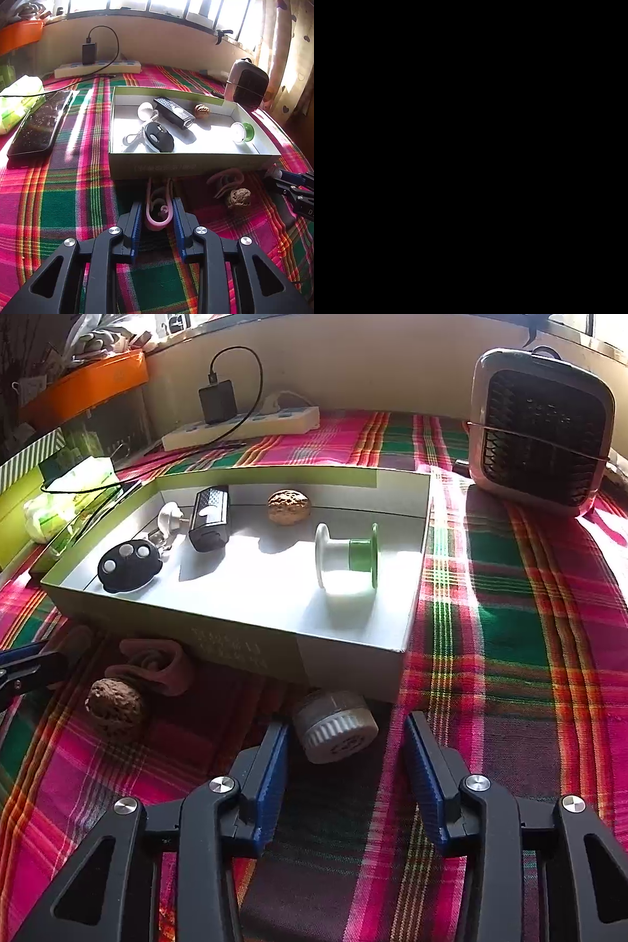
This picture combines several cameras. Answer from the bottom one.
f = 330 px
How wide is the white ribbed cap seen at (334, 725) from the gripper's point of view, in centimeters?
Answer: 2.7 cm.
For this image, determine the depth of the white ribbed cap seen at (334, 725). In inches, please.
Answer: 4.2 in.
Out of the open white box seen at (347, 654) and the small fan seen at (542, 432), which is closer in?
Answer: The open white box.
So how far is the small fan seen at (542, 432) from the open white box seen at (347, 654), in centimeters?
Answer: 22.5 cm.
